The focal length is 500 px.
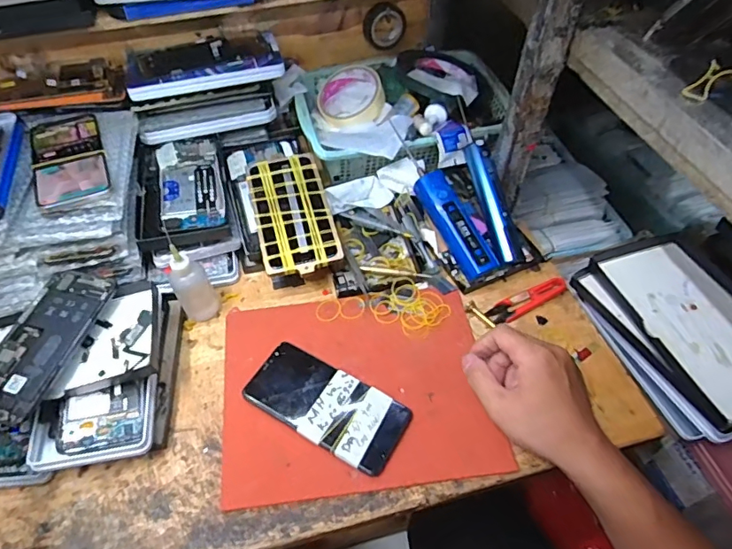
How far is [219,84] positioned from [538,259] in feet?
1.38

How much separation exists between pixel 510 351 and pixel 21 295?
0.47 metres

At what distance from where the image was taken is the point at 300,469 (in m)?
0.44

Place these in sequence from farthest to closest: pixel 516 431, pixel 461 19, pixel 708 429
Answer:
pixel 461 19, pixel 708 429, pixel 516 431

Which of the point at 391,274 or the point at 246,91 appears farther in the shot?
the point at 246,91

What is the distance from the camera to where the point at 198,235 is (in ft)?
1.78

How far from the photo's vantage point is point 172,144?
621mm

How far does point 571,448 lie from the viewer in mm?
408

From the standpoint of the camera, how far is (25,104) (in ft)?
1.86

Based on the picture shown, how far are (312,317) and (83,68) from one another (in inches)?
16.30

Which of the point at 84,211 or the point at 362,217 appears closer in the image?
the point at 84,211

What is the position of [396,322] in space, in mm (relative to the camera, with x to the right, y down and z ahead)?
(31, 51, 532)

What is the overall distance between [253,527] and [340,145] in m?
0.42

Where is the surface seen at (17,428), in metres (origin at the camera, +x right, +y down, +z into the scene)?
(-0.309, 0.136, 0.427)

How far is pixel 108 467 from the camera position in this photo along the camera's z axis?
1.438 ft

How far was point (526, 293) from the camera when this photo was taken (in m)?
0.55

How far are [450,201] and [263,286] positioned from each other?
23.1cm

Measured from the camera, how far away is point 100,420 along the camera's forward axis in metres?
0.43

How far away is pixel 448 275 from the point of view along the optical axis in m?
0.57

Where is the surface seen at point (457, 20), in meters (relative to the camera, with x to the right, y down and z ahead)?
(0.121, -0.344, 0.697)

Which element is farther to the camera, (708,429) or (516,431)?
(708,429)

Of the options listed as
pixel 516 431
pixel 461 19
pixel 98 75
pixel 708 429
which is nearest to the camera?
pixel 516 431

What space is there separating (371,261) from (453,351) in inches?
5.62
